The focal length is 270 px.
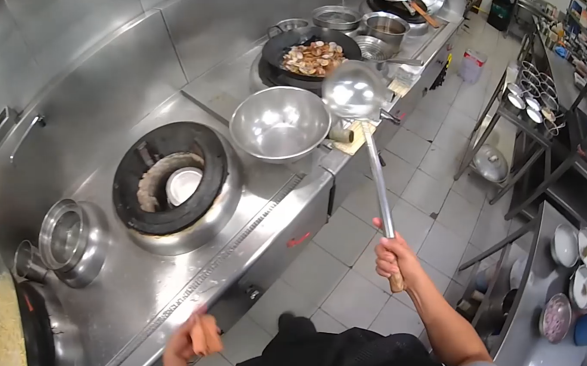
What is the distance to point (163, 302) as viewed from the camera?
803 mm

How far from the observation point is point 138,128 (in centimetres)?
124.1

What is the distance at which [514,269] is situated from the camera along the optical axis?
2.907 feet

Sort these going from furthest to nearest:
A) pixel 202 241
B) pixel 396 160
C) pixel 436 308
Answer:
pixel 396 160 > pixel 202 241 > pixel 436 308

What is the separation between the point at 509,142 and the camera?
5.798 feet

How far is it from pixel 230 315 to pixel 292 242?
1.322ft

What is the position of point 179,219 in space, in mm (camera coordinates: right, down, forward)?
(-372, 123, 805)

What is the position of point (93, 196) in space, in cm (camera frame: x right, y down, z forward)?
(-95.0, 7.7, 99.7)

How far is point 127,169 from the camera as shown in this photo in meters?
0.892

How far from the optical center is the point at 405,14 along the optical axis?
1562 mm

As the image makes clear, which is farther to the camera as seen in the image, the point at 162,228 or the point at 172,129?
the point at 172,129

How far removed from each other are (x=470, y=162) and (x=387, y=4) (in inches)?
53.44

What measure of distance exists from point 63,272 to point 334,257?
144.6 cm

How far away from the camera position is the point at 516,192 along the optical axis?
1.604m

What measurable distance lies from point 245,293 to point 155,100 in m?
1.064

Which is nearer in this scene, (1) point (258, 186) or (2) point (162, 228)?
(2) point (162, 228)

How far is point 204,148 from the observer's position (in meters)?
0.920

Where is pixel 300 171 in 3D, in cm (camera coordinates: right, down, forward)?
(2.5, -4.3, 101.1)

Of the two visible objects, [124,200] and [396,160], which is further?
[396,160]

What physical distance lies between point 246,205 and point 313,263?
70.0 cm

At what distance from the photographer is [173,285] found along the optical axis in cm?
83.6

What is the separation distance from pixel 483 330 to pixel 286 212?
1012 millimetres

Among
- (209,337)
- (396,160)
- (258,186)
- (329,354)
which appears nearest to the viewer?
(329,354)
